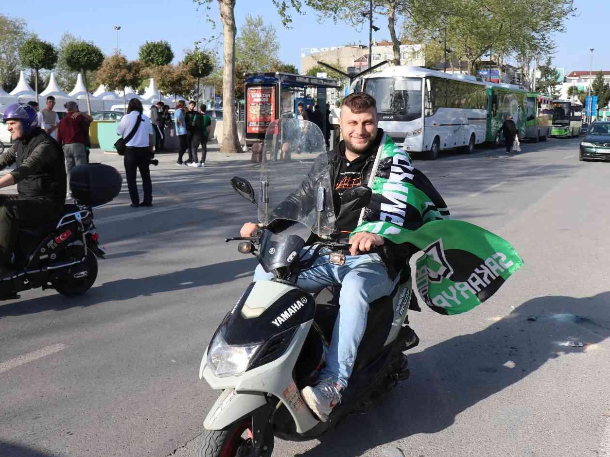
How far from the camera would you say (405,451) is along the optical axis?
3.25 m

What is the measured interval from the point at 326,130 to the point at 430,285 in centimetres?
2586

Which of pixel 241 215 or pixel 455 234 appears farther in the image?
pixel 241 215

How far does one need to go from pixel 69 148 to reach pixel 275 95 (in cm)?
1752

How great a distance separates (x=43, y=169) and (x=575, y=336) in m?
4.42

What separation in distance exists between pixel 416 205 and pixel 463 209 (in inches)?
316

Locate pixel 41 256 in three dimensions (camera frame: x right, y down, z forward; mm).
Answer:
(-2176, 229, 5521)

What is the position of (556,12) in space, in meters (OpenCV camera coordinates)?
(19.94, -17.13, 53.30)

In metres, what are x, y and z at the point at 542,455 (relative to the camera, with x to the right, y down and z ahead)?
(1.13, 1.08, 3.21)

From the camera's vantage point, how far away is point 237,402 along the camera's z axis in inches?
105

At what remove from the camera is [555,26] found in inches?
2129

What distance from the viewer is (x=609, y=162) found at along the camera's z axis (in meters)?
23.6

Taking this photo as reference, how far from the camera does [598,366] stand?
437 cm

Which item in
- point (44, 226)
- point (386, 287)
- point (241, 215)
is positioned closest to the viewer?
point (386, 287)

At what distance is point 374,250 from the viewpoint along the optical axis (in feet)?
10.6

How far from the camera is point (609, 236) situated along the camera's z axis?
29.6ft

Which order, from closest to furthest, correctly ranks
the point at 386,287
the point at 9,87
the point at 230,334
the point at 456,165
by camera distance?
the point at 230,334, the point at 386,287, the point at 456,165, the point at 9,87

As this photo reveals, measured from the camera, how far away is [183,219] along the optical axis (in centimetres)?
1015

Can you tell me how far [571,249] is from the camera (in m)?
8.10

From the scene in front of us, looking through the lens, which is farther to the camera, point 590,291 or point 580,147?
point 580,147

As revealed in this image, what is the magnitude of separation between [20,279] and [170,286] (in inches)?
55.4

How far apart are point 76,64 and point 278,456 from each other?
1702 inches

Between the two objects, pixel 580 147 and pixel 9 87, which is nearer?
pixel 580 147
